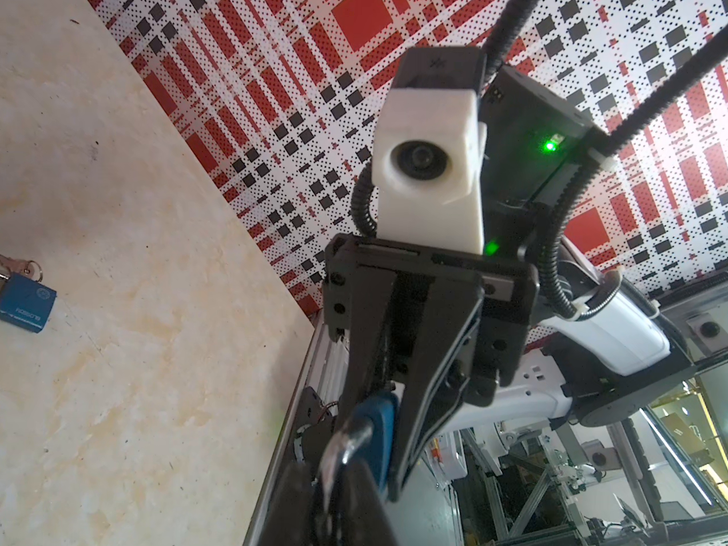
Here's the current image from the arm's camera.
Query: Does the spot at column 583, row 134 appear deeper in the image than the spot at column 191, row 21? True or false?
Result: False
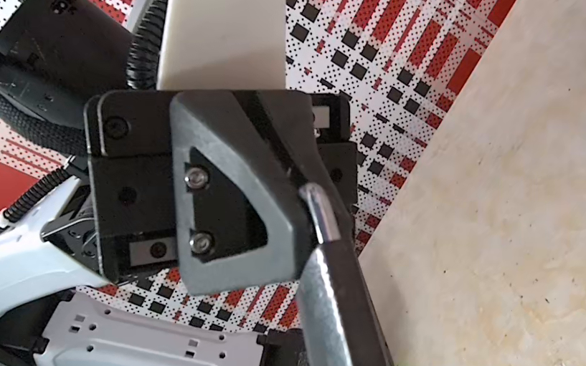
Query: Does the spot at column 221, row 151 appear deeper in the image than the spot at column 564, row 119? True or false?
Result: False
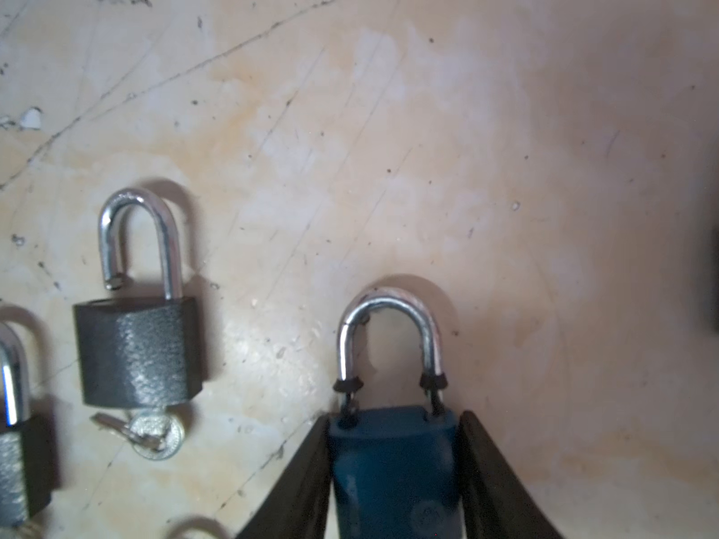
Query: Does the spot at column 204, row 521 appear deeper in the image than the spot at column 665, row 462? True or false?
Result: True
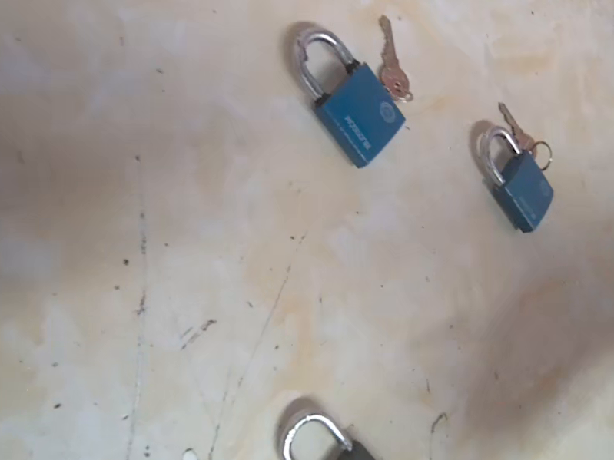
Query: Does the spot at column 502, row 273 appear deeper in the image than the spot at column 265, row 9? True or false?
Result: True
